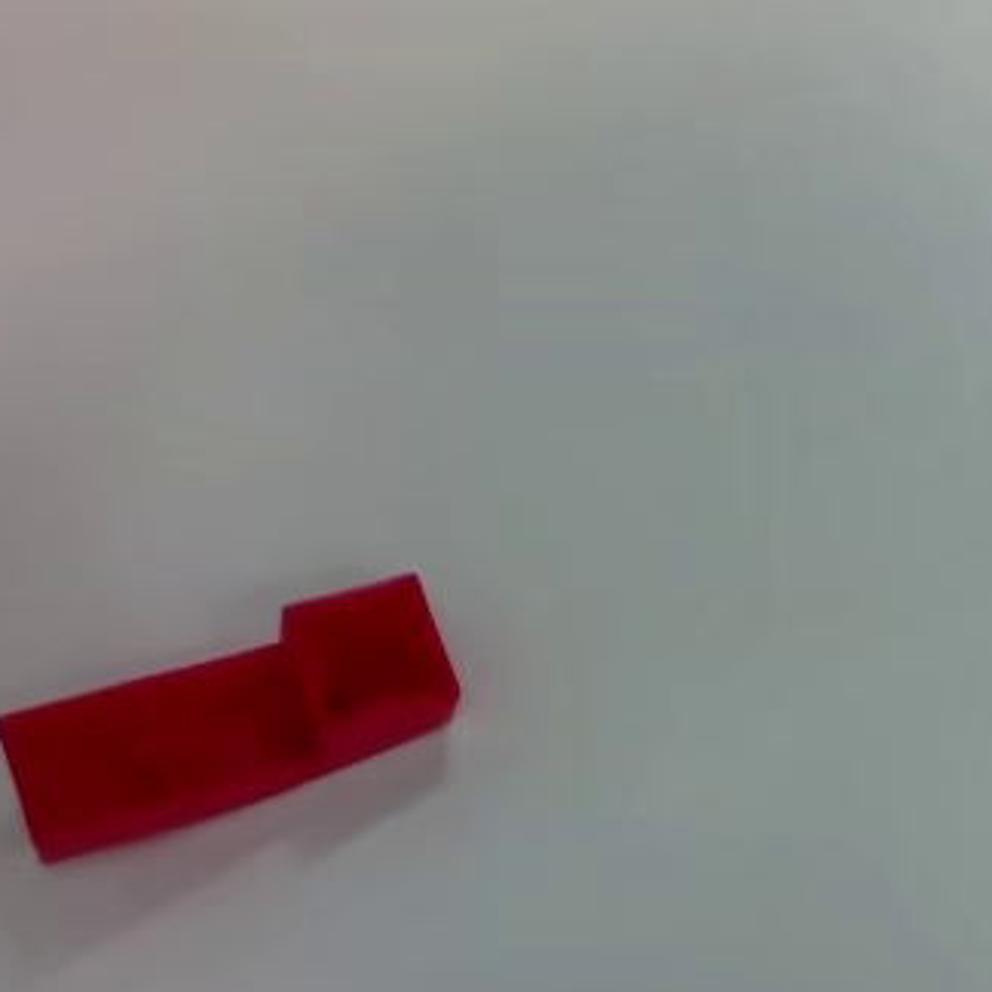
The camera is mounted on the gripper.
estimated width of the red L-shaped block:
1.7 centimeters
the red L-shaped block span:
4.9 centimeters
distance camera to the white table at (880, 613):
21.3 centimeters
